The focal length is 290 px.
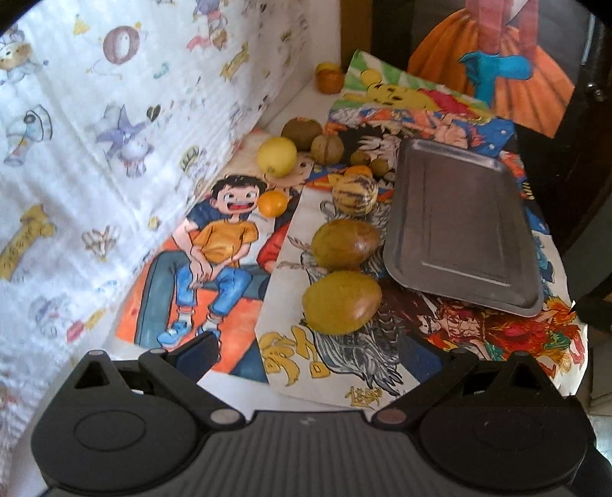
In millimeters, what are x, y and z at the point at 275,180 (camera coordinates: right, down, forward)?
(-44, -120, 377)

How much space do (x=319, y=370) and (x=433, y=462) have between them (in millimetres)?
192

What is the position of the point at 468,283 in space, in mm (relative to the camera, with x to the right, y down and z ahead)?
(175, 18, 274)

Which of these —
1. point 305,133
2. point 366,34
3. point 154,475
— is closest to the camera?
point 154,475

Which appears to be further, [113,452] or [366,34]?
[366,34]

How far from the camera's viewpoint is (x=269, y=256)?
30.2 centimetres

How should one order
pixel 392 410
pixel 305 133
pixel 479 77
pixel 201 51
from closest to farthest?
pixel 392 410, pixel 201 51, pixel 305 133, pixel 479 77

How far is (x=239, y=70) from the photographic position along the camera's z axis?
28.2cm

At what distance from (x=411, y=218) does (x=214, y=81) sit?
281 millimetres

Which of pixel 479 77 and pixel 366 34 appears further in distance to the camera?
pixel 479 77

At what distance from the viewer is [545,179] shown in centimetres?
78.9

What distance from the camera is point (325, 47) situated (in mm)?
540

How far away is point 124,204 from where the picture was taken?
20.3 centimetres

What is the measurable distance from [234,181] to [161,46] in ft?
0.72

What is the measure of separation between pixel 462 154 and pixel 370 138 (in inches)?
6.27

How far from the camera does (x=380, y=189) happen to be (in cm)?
36.1

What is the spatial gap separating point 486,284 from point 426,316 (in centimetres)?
9.1

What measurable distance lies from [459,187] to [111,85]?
0.43 meters

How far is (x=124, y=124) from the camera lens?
0.571 feet

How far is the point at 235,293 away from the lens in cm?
27.5

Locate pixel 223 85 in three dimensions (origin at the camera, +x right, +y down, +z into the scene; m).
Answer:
(-0.097, -0.210, 0.269)

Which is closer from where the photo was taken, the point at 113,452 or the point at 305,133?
the point at 113,452

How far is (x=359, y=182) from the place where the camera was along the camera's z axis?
0.30 m
